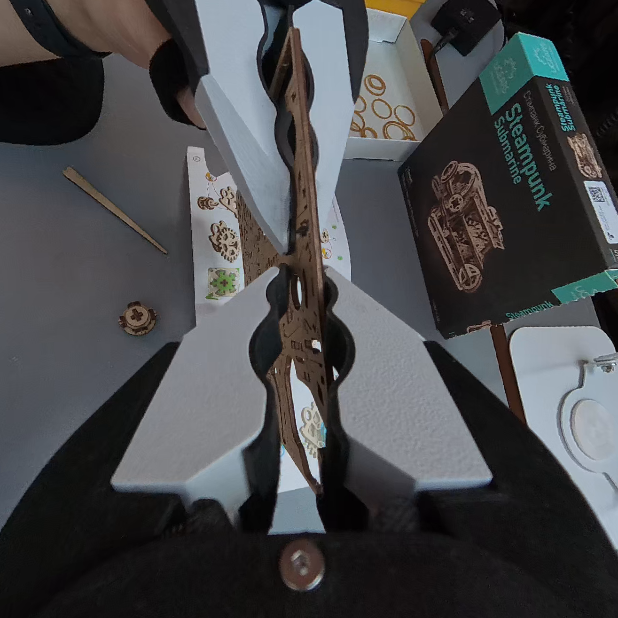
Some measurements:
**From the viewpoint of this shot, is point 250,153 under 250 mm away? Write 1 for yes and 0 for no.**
1

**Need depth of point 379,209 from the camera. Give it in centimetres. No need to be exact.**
40 cm

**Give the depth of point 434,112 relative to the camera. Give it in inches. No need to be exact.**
17 in

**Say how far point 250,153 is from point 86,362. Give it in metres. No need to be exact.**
0.22 m

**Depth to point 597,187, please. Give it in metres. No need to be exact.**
0.25 m

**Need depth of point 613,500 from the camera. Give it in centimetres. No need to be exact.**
40 cm

